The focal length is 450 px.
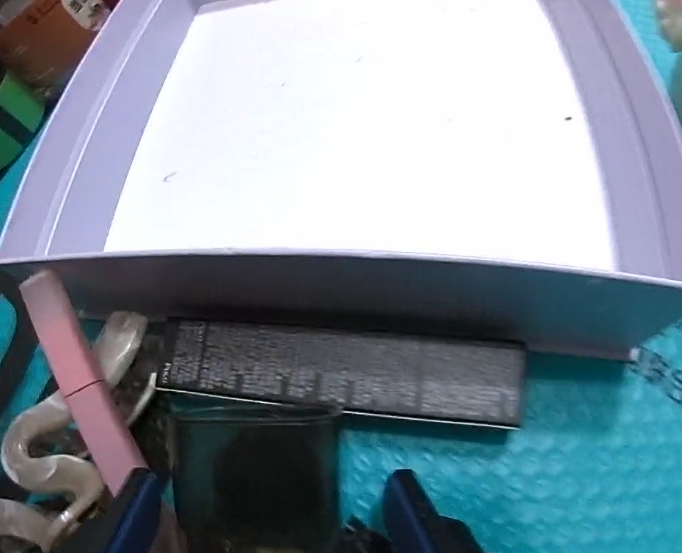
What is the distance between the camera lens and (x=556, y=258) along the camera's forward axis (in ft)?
0.48

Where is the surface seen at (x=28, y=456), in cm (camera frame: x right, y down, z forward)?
(-10.8, 5.9, 12.0)

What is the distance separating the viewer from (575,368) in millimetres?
133

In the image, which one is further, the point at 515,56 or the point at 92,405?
the point at 515,56

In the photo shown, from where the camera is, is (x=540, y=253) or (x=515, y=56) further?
(x=515, y=56)

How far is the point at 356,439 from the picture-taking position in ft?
0.45

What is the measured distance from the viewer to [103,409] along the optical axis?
115 millimetres

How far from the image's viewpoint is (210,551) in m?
0.09

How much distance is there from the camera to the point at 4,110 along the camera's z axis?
0.718 feet

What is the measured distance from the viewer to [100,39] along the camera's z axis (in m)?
0.17

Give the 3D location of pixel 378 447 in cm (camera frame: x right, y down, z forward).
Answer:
(1.3, 5.3, 13.5)

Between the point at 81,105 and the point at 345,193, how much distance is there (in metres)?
0.12

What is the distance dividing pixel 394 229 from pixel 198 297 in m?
0.07

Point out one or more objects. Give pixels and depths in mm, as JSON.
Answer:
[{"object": "pink tube", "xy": [84, 384], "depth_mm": 116}, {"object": "dark green translucent square case", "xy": [257, 488], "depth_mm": 93}, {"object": "long black box", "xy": [347, 377], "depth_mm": 127}, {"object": "pearly wavy hair clip", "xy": [39, 465], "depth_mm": 116}]

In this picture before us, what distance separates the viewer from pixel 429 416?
119 mm

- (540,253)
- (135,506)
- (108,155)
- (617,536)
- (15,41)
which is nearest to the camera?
(135,506)

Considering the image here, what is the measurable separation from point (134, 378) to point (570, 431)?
0.15 metres
